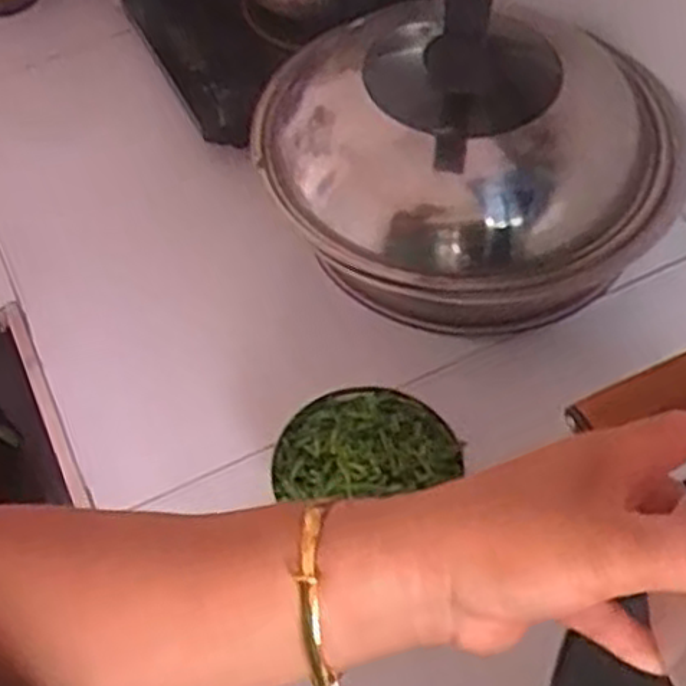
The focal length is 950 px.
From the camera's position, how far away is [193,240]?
4.786ft

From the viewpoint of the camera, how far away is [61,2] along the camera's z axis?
1.128 metres

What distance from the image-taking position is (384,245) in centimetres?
79.3

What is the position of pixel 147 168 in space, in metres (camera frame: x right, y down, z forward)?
(-0.277, -0.247, 1.317)

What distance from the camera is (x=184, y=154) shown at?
126.7 cm

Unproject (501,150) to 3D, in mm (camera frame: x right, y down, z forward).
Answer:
(123, -151, 748)

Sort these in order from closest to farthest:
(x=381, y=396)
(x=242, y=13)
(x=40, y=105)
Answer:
(x=381, y=396)
(x=242, y=13)
(x=40, y=105)

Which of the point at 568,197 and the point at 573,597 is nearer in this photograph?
the point at 573,597

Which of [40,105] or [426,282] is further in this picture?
[40,105]

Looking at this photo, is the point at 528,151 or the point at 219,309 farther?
the point at 219,309

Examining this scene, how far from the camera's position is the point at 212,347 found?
1654mm

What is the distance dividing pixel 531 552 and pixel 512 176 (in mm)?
501

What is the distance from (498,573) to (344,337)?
131.1 centimetres

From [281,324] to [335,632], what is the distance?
1.268 metres

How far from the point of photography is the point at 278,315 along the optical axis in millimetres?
1557

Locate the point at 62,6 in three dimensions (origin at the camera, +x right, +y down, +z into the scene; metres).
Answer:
(-0.344, -0.413, 1.122)

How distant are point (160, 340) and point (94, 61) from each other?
0.645 metres

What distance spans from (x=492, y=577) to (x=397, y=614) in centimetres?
3.5

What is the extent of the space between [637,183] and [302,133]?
28.8cm

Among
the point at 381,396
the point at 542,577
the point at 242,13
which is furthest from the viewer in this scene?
the point at 242,13

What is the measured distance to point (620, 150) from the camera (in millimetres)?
782

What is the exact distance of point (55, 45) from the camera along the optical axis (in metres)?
1.107

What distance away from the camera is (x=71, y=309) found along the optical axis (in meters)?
1.675
